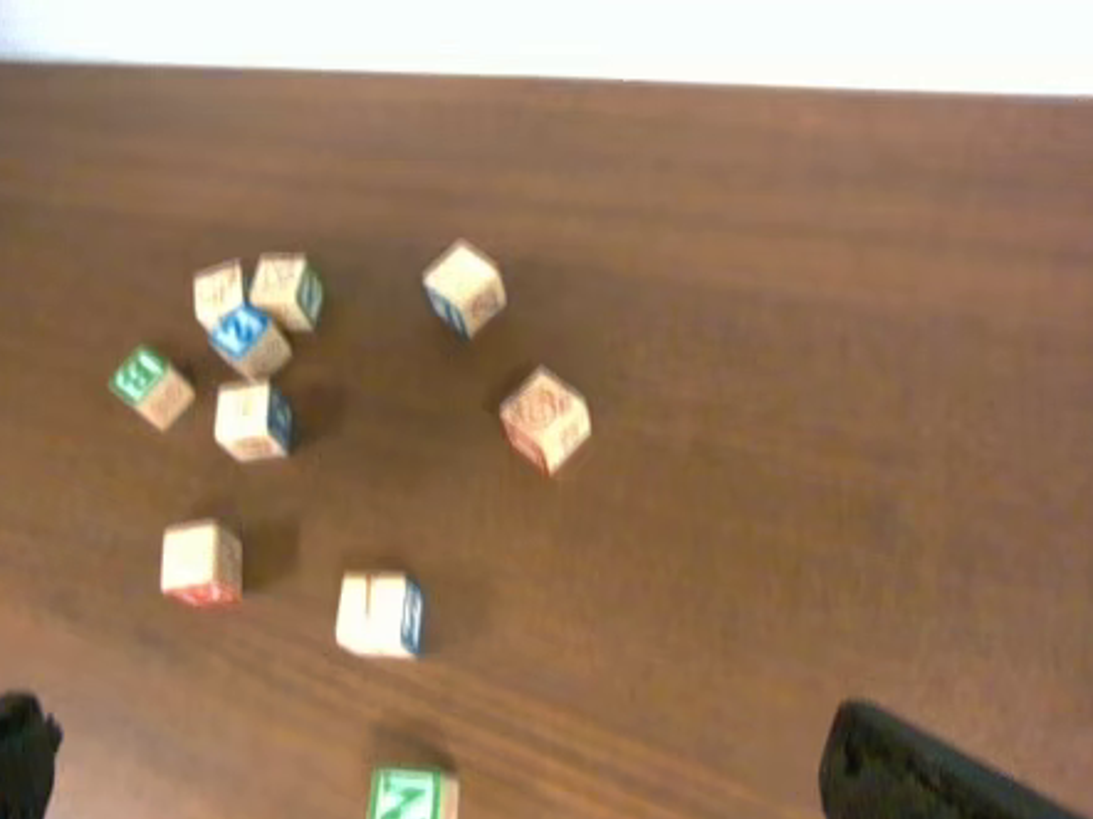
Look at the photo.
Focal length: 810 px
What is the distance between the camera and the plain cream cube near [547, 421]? ~382mm
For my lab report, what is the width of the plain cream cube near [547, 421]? ~42mm
